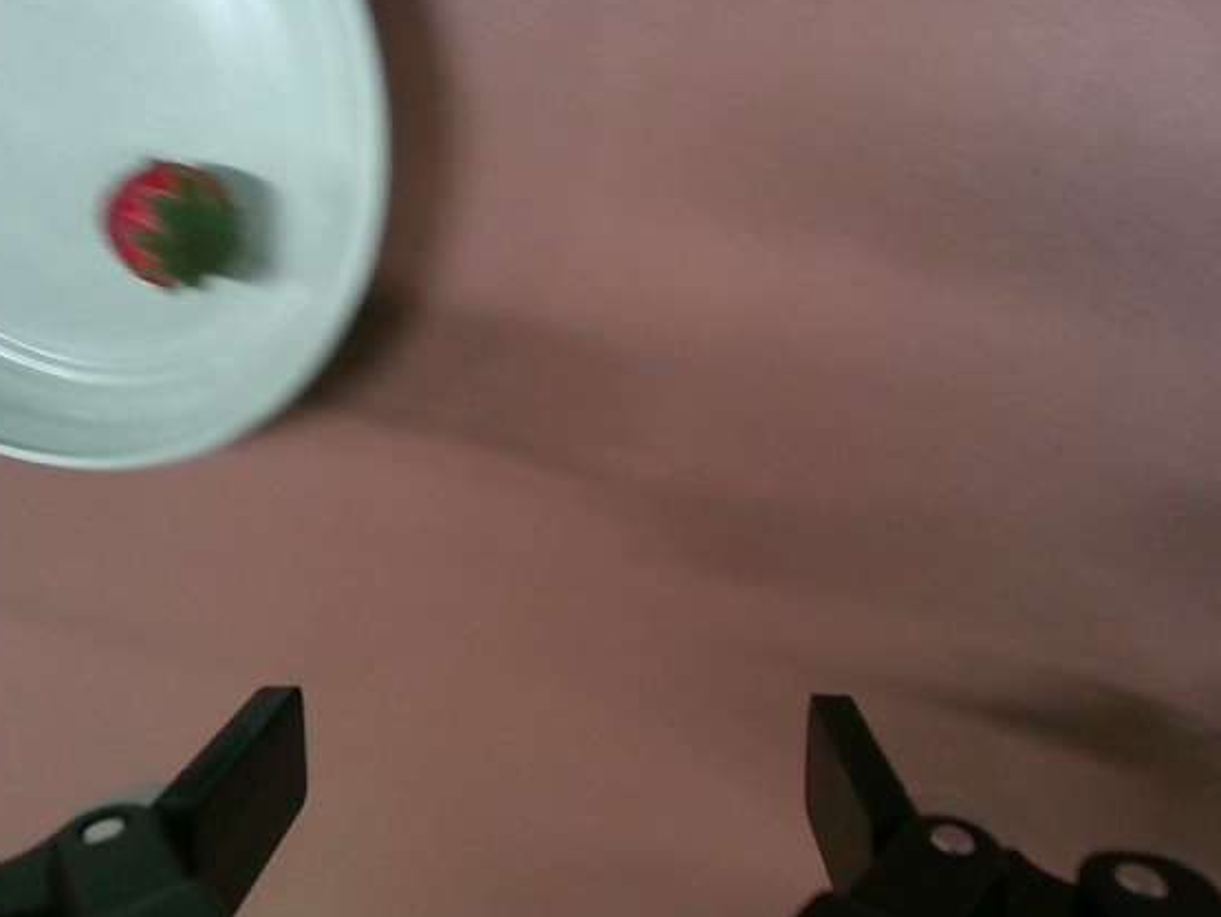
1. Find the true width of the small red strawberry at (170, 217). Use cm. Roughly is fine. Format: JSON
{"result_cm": 3}
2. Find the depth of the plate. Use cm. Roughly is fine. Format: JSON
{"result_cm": 21}
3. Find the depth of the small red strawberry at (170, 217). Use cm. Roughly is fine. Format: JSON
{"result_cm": 21}
